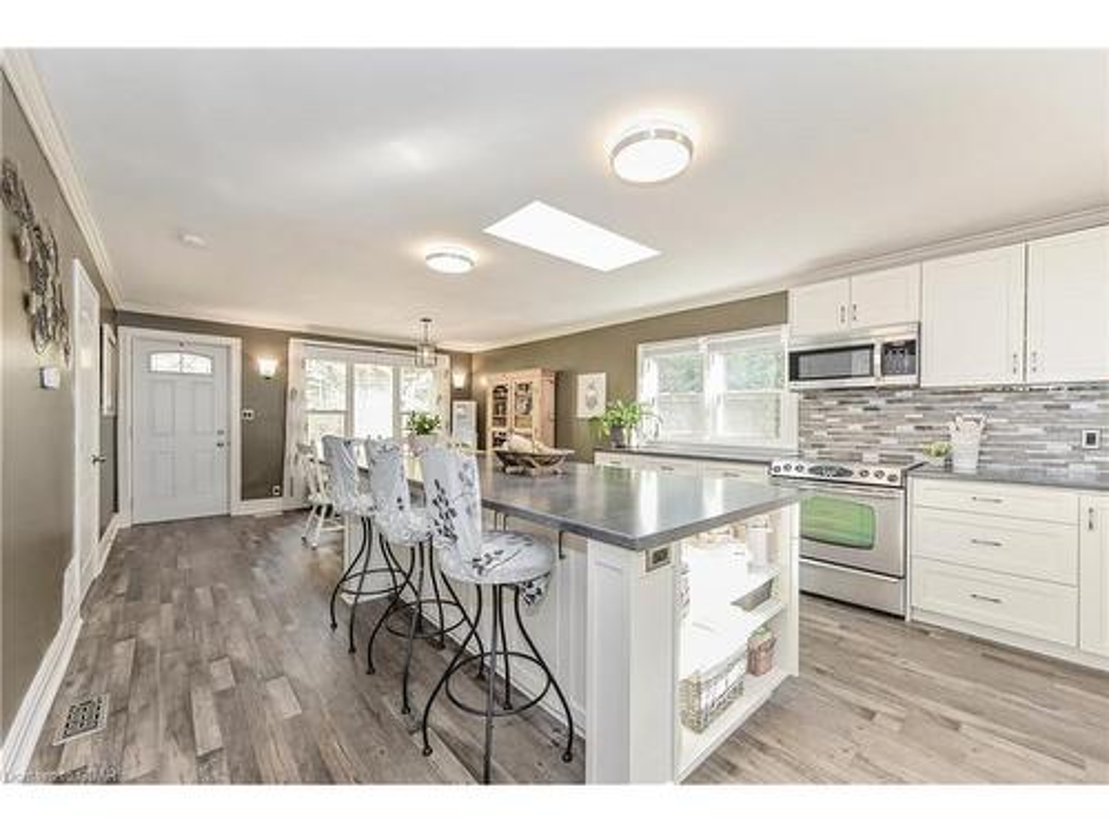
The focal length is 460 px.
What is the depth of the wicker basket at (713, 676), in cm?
164.2
